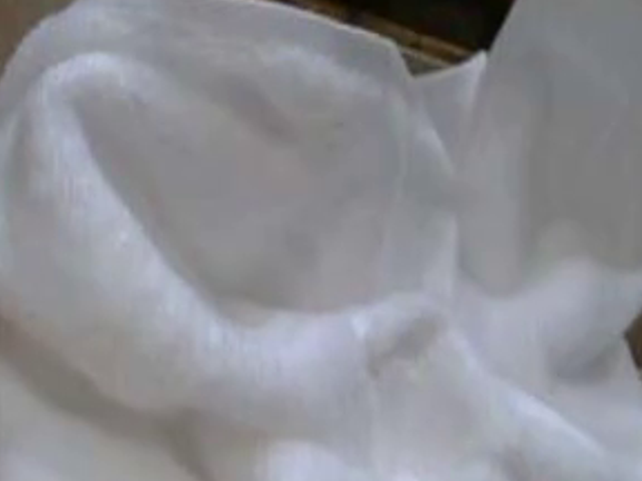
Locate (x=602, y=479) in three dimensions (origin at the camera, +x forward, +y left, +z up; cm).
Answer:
(22.7, -8.8, -5.6)

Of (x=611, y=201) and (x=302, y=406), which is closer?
(x=302, y=406)

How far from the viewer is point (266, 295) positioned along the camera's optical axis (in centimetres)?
23.0

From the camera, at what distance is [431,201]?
0.259 metres

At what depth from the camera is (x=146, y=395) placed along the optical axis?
19.1 cm

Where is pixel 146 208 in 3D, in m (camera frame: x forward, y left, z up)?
(0.213, 0.052, 0.007)

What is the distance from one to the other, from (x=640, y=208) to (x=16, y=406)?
0.843 feet

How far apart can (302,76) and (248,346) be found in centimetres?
7.0

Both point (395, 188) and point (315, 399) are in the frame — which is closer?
point (315, 399)

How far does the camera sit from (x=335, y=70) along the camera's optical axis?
0.239 meters

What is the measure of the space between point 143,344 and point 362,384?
0.213 ft

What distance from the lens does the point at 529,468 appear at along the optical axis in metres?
0.218

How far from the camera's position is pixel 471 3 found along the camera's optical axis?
0.359 m

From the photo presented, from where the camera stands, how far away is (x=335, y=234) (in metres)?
0.241

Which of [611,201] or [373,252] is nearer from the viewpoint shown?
[373,252]

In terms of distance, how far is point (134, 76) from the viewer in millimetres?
215

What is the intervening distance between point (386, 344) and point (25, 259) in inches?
4.21

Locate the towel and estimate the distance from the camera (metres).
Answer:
(273, 290), 0.231 metres
